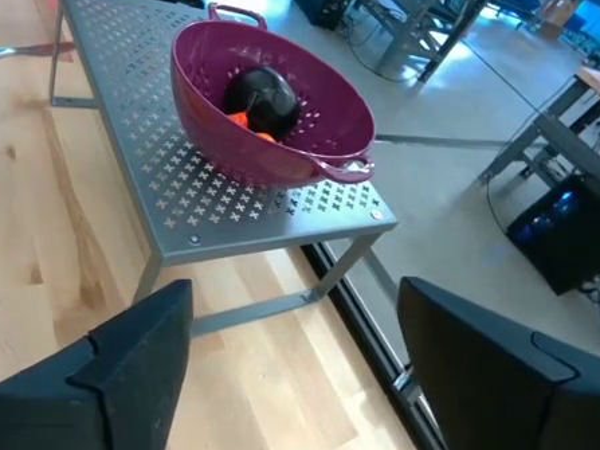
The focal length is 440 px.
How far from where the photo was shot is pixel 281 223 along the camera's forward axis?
1.030 ft

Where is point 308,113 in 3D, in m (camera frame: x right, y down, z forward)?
(0.006, -0.093, 0.367)

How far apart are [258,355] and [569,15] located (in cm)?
624.4

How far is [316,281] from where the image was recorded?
1.597 ft

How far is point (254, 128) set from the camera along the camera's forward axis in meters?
0.312

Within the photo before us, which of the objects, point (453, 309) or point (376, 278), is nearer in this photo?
point (453, 309)

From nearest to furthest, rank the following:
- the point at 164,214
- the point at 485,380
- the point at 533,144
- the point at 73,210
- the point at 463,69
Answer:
1. the point at 485,380
2. the point at 164,214
3. the point at 73,210
4. the point at 533,144
5. the point at 463,69

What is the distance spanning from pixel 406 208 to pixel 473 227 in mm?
468

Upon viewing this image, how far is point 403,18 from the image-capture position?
126.46 inches

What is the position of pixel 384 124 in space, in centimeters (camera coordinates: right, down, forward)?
(52.7, -63.4, 281.5)

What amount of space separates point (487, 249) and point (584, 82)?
1.052 m

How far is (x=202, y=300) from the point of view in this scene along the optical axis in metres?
0.404

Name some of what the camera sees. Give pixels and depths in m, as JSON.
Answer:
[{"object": "purple bowl", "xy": [220, 132], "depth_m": 0.252}]

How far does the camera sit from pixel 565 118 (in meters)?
2.779

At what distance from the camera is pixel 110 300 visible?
36.0cm

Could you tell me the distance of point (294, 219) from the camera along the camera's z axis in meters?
0.323

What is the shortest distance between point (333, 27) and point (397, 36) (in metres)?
0.560

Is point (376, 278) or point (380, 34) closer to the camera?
point (376, 278)
